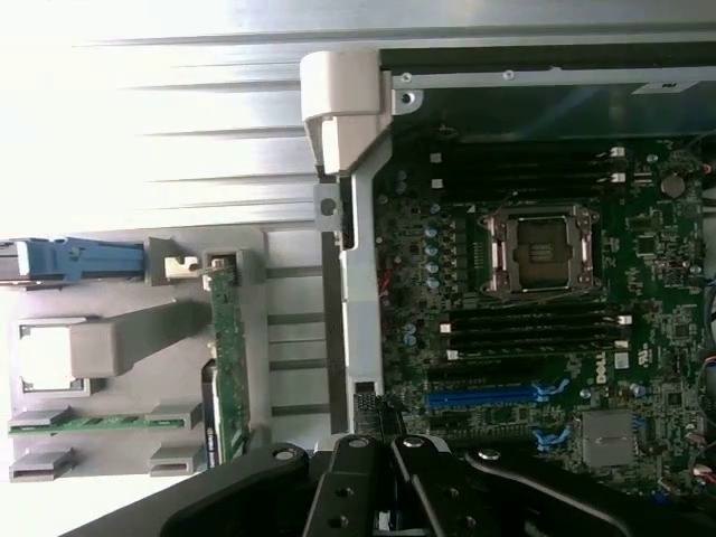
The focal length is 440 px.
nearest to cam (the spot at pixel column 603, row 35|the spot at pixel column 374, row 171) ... spot at pixel column 374, row 171
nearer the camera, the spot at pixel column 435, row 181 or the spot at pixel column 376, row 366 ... spot at pixel column 376, row 366
